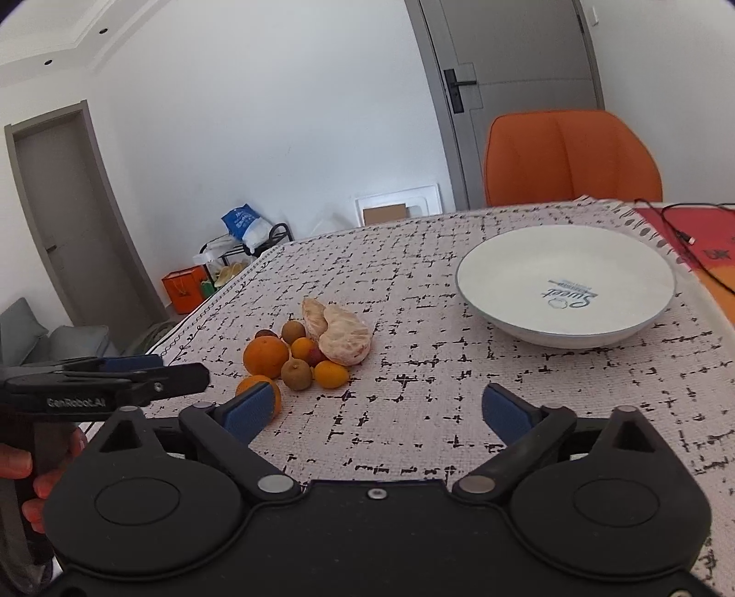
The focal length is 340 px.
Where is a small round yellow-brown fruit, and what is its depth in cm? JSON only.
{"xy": [294, 372], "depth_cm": 27.1}
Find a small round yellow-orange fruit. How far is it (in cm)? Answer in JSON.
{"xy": [330, 376], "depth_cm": 26.6}
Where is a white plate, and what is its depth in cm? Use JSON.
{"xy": [560, 287], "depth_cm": 30.0}
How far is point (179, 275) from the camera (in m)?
2.28
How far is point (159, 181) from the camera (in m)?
2.04
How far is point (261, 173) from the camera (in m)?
1.89
